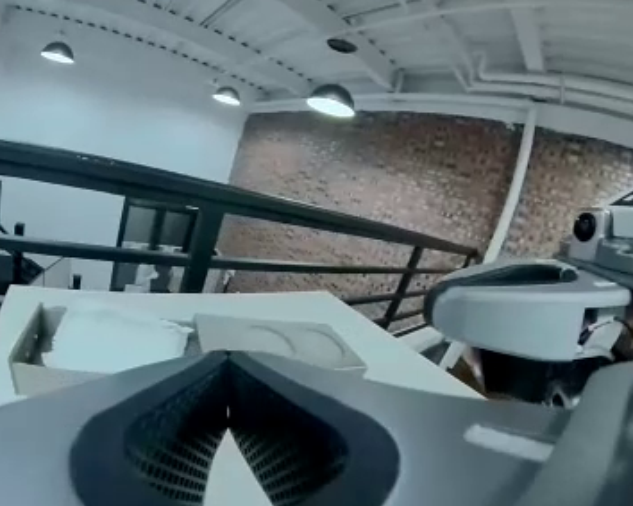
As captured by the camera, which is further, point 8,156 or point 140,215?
point 140,215

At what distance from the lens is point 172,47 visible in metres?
3.92

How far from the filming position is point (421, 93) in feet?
10.58

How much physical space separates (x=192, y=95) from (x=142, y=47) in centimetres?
150.9

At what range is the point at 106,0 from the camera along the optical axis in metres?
1.93

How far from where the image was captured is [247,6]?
2.47 meters

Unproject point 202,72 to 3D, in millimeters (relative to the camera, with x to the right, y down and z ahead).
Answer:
(-2271, -4024, 4805)

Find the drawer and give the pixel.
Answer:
[88,337]

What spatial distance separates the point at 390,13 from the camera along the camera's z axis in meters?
2.27

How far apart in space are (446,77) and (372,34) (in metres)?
1.14

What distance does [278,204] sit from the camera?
804mm

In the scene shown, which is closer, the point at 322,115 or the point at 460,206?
the point at 460,206

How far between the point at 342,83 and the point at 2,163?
5.04 metres

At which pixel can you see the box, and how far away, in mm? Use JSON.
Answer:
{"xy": [274, 337], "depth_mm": 405}

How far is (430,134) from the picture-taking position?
10.989 ft

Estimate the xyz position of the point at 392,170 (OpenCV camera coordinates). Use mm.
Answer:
(1063, -1089, 3706)

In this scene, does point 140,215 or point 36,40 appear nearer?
point 36,40

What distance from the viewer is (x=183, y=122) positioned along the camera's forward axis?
500.1 cm

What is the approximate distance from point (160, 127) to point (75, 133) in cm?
178.5
